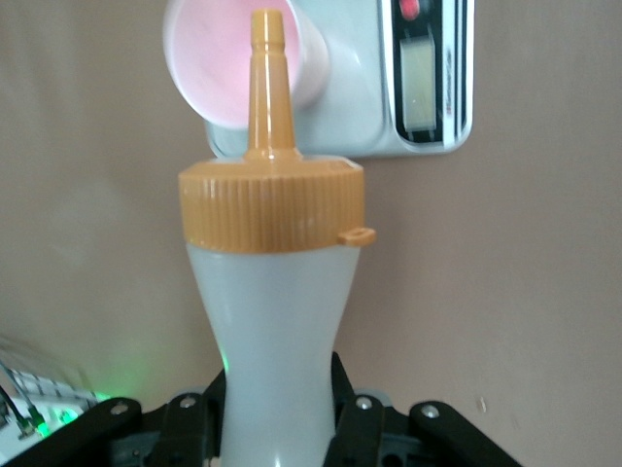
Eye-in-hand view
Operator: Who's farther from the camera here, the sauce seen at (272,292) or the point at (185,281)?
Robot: The point at (185,281)
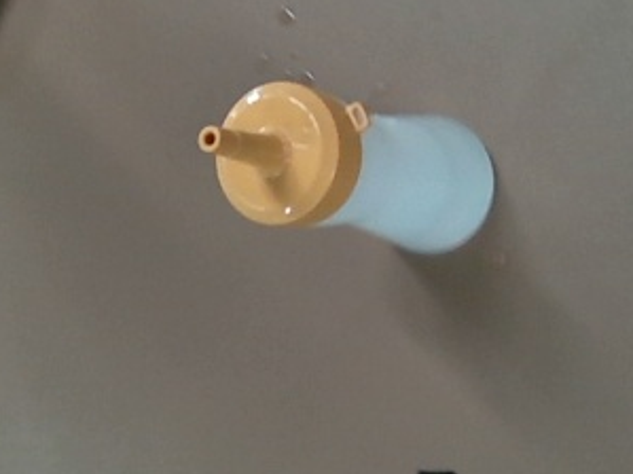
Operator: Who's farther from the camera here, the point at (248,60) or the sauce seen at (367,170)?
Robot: The point at (248,60)
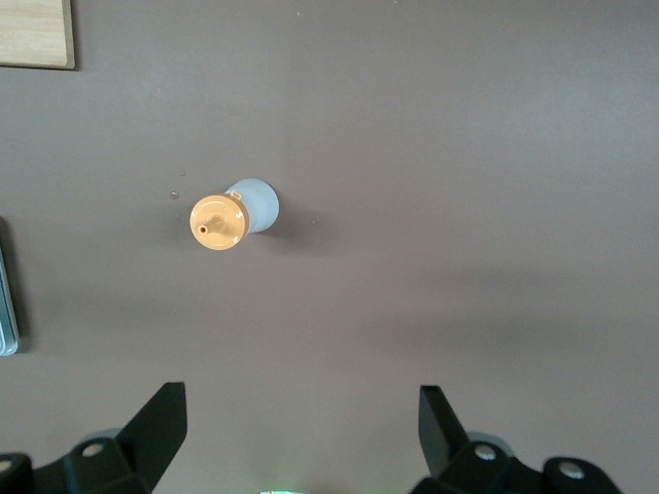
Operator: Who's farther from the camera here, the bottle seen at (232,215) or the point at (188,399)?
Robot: The point at (188,399)
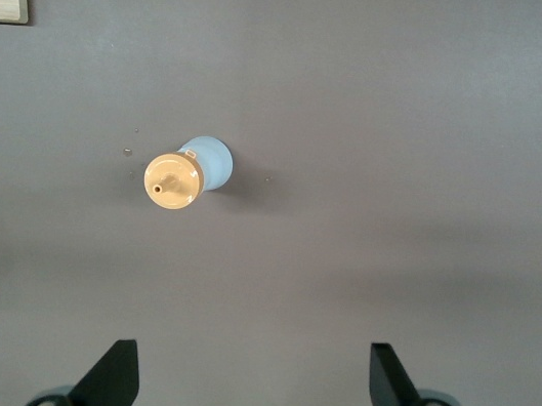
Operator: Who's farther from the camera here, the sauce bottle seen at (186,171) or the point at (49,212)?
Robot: The point at (49,212)
